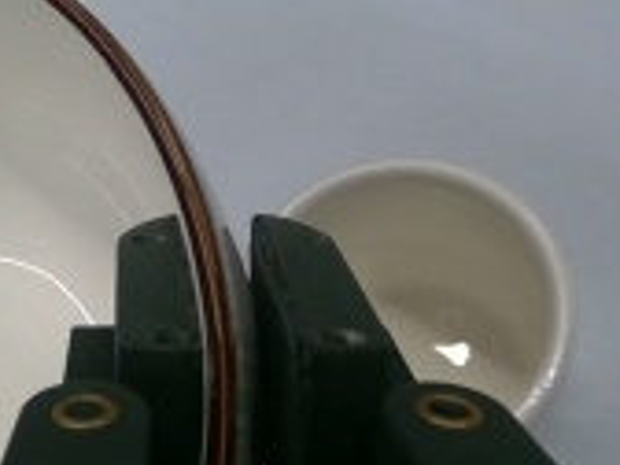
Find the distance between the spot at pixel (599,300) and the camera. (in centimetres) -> Estimated at 22.1cm.
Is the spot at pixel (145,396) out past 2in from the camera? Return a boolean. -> true
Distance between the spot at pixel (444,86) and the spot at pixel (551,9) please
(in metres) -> Close to 0.038m.
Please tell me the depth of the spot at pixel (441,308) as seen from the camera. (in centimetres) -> It's about 22.1cm away.
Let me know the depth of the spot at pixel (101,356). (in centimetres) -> 8.2cm.
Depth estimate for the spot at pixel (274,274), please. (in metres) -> Approximately 0.092m.
